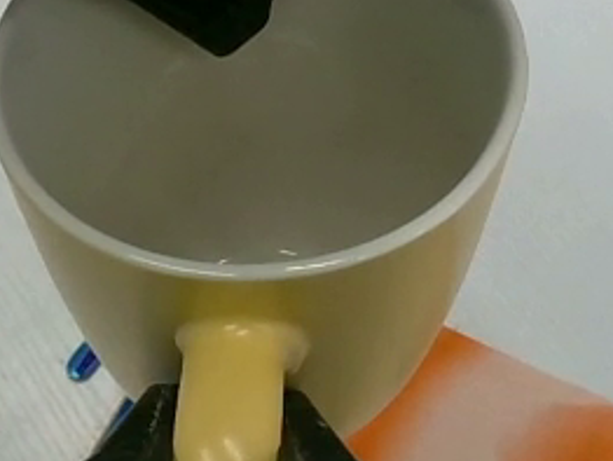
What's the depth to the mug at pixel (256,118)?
Its depth is about 7.4 inches.
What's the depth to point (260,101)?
Its depth is about 7.4 inches.
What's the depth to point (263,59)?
Its depth is about 7.1 inches.
